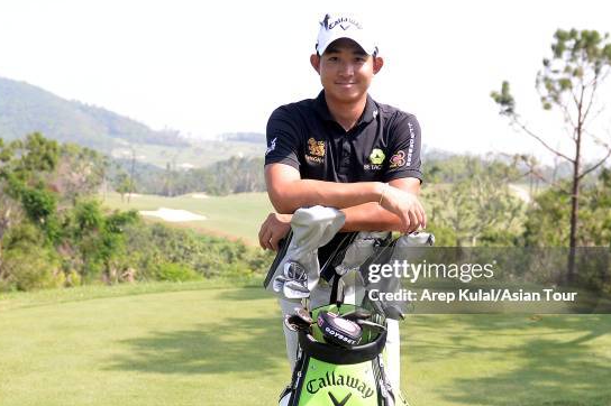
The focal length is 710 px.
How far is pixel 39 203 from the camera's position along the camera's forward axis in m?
30.5

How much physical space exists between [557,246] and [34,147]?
938 inches

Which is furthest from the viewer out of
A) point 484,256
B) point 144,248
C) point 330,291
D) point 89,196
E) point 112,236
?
point 144,248

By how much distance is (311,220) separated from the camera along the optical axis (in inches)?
77.0

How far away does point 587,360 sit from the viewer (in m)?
6.70

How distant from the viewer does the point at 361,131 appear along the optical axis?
2.60 metres

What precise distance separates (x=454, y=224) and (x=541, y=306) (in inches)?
1233

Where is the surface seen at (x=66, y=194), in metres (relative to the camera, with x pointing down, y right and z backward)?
(-0.46, -13.12, -38.87)

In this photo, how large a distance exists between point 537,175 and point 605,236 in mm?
2392

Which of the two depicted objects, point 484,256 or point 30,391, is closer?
point 30,391

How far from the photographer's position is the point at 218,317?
8.78m

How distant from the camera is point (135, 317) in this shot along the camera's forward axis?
888 cm

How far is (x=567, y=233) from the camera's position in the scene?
907 inches

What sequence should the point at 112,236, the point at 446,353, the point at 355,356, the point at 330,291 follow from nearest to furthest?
the point at 355,356
the point at 330,291
the point at 446,353
the point at 112,236

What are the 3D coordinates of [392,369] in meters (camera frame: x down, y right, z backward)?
(0.56, 0.29, -2.39)

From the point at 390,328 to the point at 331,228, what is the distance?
0.51 metres

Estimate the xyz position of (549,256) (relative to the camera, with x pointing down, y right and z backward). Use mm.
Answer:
(1454, 6658, -19506)

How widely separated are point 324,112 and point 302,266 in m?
0.71

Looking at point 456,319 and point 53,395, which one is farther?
point 456,319

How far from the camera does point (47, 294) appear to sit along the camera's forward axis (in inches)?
428

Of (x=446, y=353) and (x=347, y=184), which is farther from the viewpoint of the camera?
(x=446, y=353)

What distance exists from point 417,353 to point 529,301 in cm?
390

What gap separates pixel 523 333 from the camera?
801 cm
